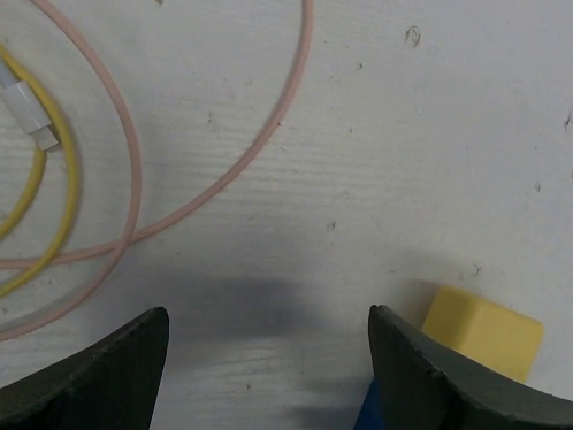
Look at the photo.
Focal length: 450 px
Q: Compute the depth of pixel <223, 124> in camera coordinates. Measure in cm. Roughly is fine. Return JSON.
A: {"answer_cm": 16}
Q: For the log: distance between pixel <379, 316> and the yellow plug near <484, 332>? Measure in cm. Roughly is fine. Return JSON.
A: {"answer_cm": 6}
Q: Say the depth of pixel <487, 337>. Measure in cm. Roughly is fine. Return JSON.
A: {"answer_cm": 16}
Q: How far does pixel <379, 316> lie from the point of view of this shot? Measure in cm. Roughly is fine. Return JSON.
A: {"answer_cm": 13}
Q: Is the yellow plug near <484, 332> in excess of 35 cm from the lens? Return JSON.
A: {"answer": false}
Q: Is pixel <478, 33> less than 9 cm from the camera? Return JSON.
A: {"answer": false}
